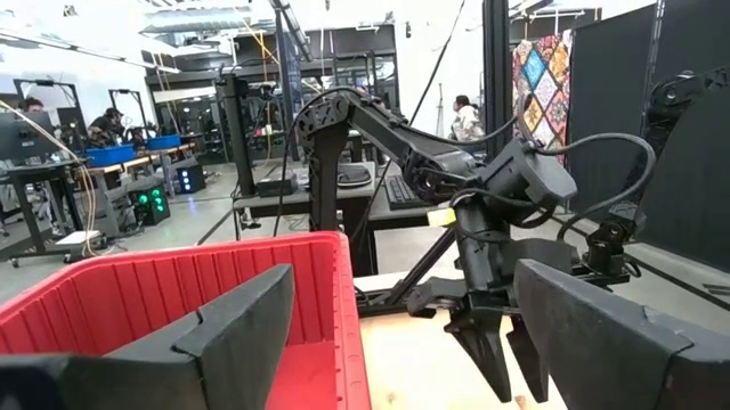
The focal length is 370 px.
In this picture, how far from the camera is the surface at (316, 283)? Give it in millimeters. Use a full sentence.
The surface at (316, 283) is at a depth of 619 mm.
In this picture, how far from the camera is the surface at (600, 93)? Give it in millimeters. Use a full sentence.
The surface at (600, 93) is at a depth of 2839 mm.
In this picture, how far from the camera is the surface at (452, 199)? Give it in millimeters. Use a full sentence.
The surface at (452, 199) is at a depth of 401 mm.
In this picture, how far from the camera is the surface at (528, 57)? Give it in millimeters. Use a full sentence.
The surface at (528, 57) is at a depth of 3565 mm.
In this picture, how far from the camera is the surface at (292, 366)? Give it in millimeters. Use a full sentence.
The surface at (292, 366) is at a depth of 599 mm.
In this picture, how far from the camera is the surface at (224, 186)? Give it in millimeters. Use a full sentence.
The surface at (224, 186) is at a depth of 5723 mm.
